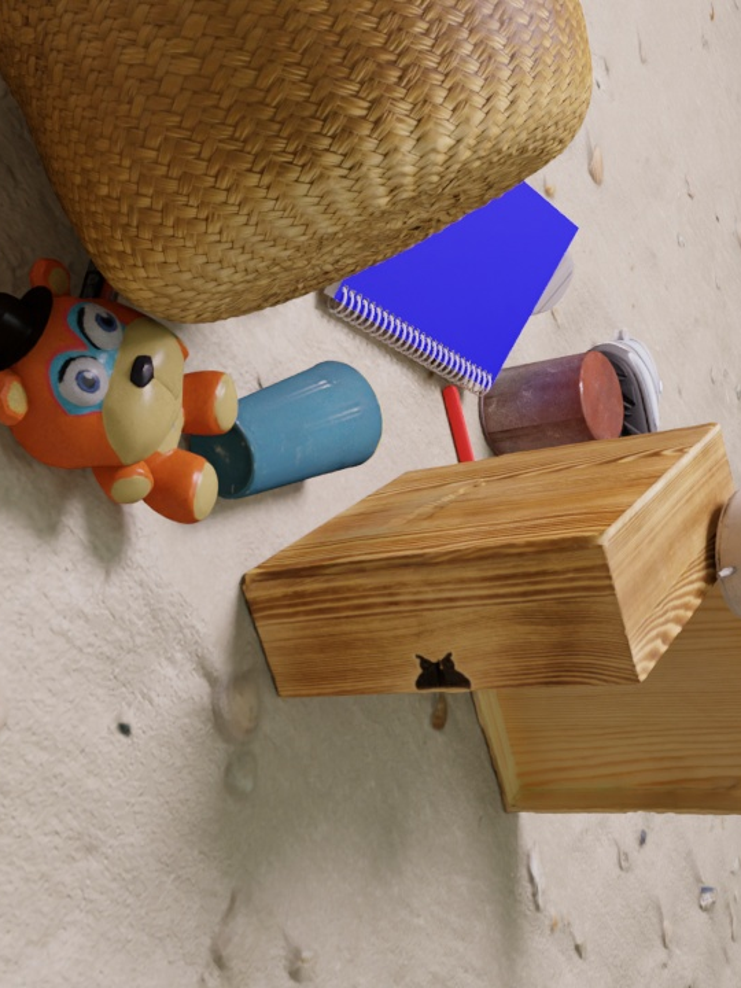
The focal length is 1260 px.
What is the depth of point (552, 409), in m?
1.113
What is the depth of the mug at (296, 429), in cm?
84.5
